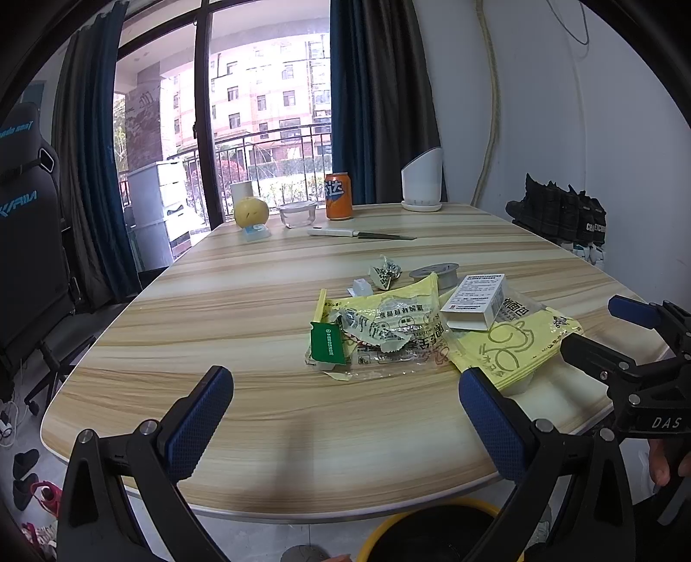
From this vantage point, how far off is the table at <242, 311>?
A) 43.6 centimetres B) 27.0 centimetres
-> B
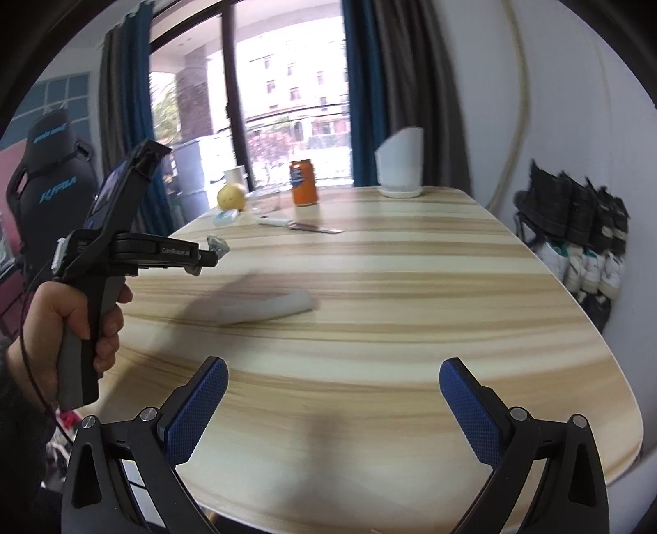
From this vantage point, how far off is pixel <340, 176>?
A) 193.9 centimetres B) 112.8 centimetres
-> A
